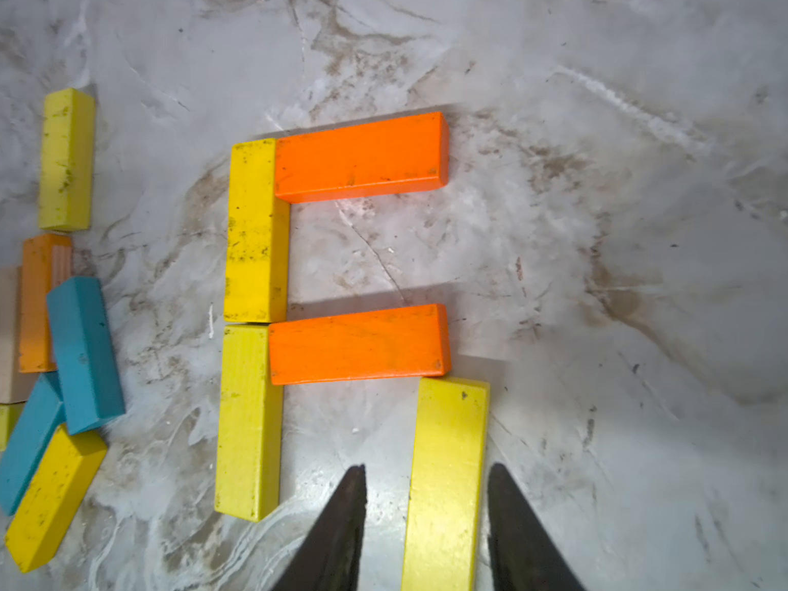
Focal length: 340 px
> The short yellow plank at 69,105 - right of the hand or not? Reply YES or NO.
NO
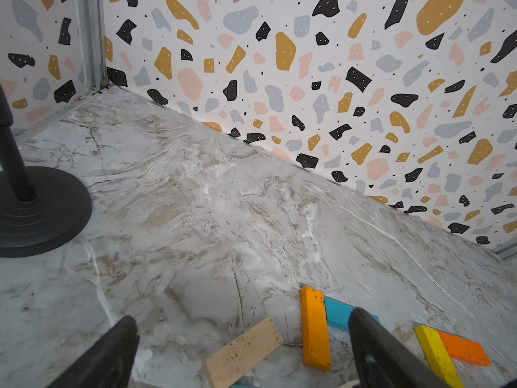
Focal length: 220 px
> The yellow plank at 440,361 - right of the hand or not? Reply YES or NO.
YES
